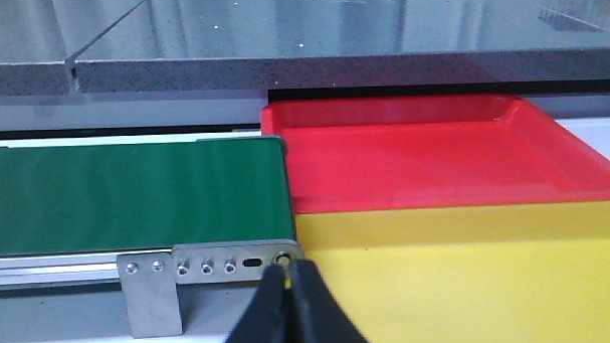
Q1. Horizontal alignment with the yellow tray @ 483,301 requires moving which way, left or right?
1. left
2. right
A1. 2

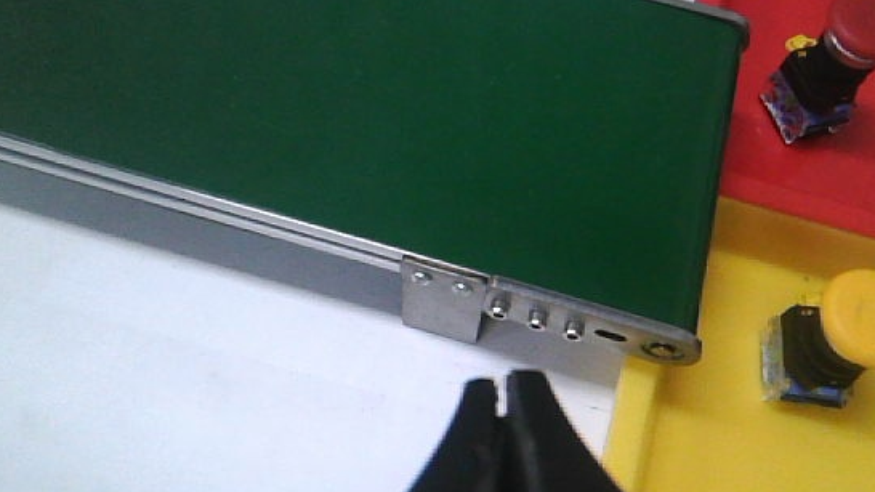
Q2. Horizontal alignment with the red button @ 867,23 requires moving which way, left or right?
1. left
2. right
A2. 2

